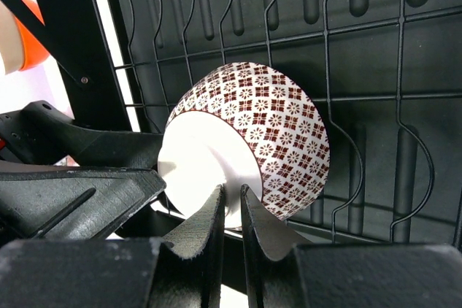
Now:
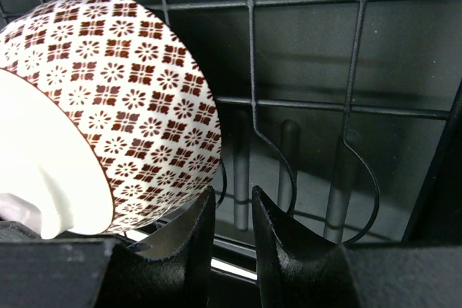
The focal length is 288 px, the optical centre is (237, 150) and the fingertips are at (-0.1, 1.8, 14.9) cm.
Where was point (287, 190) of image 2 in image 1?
[358, 182]
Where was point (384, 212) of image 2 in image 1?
[444, 197]
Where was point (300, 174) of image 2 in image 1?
[368, 165]
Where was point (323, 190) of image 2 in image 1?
[389, 181]
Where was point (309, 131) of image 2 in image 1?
[373, 127]
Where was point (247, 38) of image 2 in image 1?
[323, 57]
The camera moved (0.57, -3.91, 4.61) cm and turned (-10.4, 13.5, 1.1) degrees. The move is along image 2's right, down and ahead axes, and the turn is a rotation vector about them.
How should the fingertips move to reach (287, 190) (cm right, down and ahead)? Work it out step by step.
In image 1: (358, 182)
Lens distortion: small
Corrected for the turn = (358, 182) rotated by (10.4, -13.5, -1.1) degrees = (284, 127)
Parallax in y = 127 - 190 = -63 px
Pixels from centre = 127 - 150 = -23 px
Depth = (focal length × move down - pixels from centre × move ahead) / parallax = (288 × (-3.91) - (-23) × 4.61) / (-63) = (-1126.08 - (-106.03)) / (-63) = -1020.05 / (-63) = 16.2 cm
Right of the camera = (x - centre x) × depth / focal length = (287 - 237) × 16.2 / 288 = 2.8 cm
Down from the camera = (y - centre y) × depth / focal length = (190 - 150) × 16.2 / 288 = 2.2 cm
Offset = (right, down, depth) - fingertips = (2.8, 2.2, 16.2) - (-0.1, 1.8, 14.9) = (2.9, 0.4, 1.3) cm
If I closed now, would that point be between the fingertips? maybe
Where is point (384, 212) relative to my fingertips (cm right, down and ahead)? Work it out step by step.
In image 1: (444, 197)
Lens distortion: small
Corrected for the turn = (444, 197) rotated by (10.4, -13.5, -1.1) degrees = (353, 139)
Parallax in y = 139 - 212 = -73 px
Pixels from centre = 139 - 150 = -11 px
Depth = (focal length × move down - pixels from centre × move ahead) / parallax = (288 × (-3.91) - (-11) × 4.61) / (-73) = (-1126.08 - (-50.71)) / (-73) = -1075.37 / (-73) = 14.7 cm
Right of the camera = (x - centre x) × depth / focal length = (384 - 237) × 14.7 / 288 = 7.5 cm
Down from the camera = (y - centre y) × depth / focal length = (212 - 150) × 14.7 / 288 = 3.2 cm
Offset = (right, down, depth) - fingertips = (7.5, 3.2, 14.7) - (-0.1, 1.8, 14.9) = (7.6, 1.4, -0.2) cm
If I closed now, would that point be between the fingertips? no
